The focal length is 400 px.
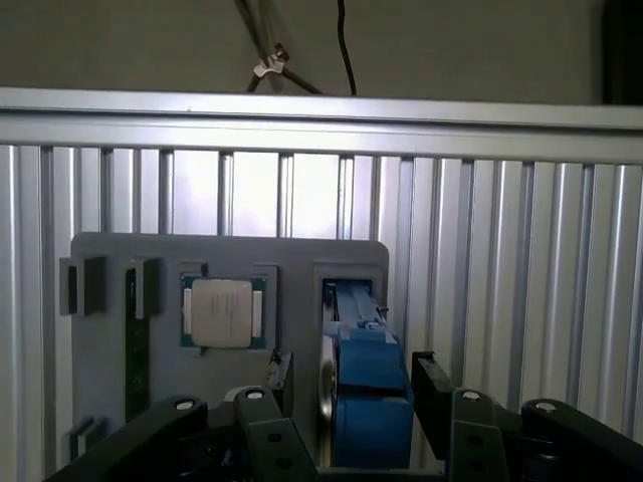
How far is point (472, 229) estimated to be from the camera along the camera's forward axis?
0.26 m

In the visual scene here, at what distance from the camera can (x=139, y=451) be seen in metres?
0.09

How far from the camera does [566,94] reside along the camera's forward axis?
1.05 m

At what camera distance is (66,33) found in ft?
3.48

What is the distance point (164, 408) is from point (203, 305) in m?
0.14

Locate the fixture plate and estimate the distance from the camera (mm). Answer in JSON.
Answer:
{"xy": [291, 251], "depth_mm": 254}

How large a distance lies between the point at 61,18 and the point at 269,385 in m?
1.33

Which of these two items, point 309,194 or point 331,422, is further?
point 309,194

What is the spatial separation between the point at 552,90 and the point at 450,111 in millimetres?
1005

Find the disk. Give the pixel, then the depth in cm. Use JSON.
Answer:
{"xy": [364, 377], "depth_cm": 11.0}

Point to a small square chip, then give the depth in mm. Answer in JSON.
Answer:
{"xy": [220, 310], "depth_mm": 242}

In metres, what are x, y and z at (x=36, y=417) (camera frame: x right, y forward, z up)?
(-0.193, 0.267, -0.116)

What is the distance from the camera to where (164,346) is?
0.838 feet

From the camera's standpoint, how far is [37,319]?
26.4 centimetres

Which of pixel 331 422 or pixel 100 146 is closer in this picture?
pixel 331 422

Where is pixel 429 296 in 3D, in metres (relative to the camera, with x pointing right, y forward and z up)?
(0.072, 0.265, -0.033)

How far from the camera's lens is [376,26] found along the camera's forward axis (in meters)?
1.05

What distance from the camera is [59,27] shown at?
3.483 ft

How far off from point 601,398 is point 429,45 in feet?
3.32

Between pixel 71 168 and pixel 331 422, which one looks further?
pixel 71 168
